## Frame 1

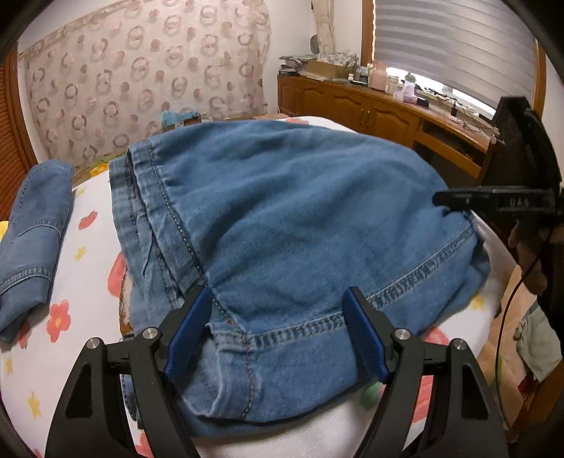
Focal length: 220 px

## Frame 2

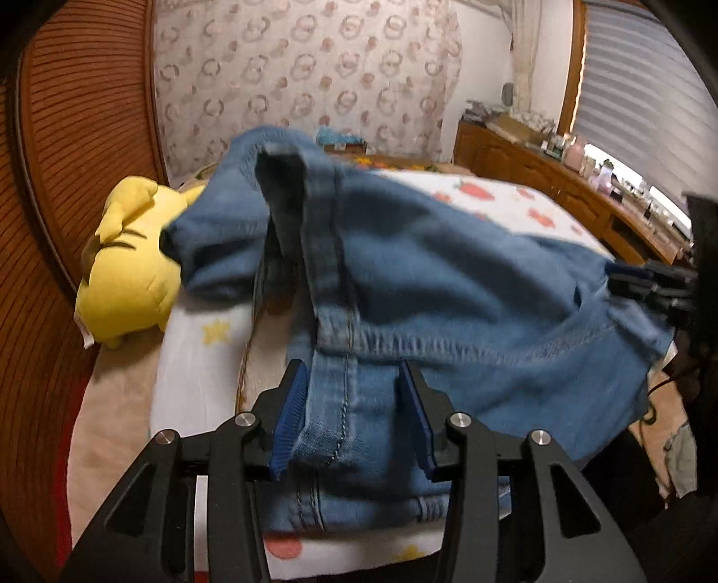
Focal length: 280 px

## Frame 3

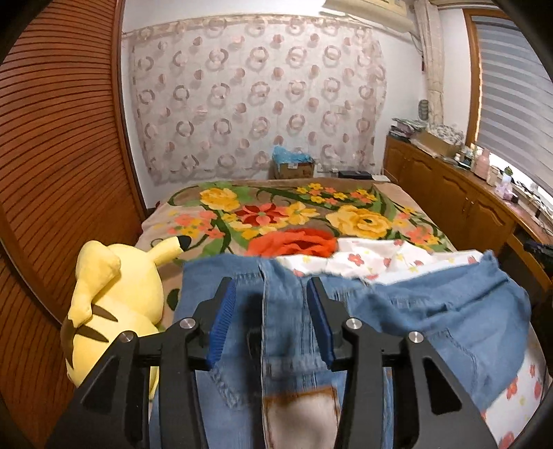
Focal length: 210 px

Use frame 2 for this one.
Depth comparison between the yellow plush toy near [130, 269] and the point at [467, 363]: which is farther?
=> the yellow plush toy near [130, 269]
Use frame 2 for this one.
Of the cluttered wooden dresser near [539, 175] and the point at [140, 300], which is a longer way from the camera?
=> the cluttered wooden dresser near [539, 175]
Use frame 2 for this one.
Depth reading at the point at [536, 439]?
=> about 6.3 cm
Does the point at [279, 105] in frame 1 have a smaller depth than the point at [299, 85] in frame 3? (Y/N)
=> N
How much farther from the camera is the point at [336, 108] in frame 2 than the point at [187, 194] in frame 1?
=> 154.0 cm
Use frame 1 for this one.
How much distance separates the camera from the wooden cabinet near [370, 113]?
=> about 117.4 cm
